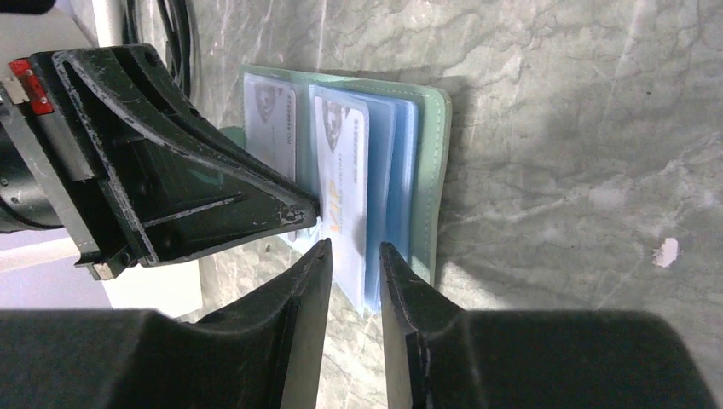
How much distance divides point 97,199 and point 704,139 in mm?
218

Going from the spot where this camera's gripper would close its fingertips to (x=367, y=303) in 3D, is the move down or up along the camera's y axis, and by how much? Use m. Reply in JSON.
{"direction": "down", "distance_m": 0.027}

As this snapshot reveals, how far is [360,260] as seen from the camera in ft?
0.522

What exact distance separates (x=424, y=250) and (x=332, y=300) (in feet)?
0.303

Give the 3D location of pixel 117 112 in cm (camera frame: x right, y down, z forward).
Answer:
(-10.1, -3.6, 14.7)

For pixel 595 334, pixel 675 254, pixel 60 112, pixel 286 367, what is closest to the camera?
pixel 595 334

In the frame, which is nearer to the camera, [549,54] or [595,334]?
[595,334]

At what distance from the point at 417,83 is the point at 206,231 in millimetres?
126

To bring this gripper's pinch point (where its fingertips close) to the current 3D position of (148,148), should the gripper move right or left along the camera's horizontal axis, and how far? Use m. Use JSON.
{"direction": "left", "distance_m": 0.094}

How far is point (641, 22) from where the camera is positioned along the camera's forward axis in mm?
88

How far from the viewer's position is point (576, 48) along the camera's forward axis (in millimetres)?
99

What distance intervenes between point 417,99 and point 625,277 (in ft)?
0.279

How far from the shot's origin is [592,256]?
108 millimetres

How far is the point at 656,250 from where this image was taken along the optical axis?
0.315ft

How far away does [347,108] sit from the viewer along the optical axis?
0.474 ft

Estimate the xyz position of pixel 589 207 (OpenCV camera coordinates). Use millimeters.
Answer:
(64, 1, 106)

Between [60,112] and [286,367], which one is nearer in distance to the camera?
[286,367]

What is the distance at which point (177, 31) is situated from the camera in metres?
0.275

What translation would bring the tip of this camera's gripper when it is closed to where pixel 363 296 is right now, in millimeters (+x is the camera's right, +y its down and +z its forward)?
(4, 23, 14)

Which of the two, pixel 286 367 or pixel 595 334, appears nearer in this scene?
pixel 595 334

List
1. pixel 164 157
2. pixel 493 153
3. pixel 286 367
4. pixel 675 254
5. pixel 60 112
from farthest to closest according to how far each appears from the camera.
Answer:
pixel 164 157 > pixel 60 112 > pixel 493 153 > pixel 675 254 > pixel 286 367

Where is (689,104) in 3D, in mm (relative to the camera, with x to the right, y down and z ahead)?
(75, -23, 85)

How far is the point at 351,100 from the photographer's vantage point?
0.465ft

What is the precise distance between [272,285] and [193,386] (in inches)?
2.17

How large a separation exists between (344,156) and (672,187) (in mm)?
107

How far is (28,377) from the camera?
0.029 m

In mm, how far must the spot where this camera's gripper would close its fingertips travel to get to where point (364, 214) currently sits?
15
